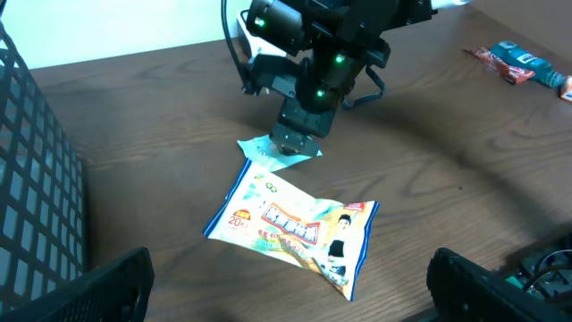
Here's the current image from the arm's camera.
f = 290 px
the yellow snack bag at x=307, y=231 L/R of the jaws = right
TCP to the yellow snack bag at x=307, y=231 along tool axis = 25.7 cm
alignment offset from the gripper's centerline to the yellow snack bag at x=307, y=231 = 2.6 cm right and 20.0 cm down
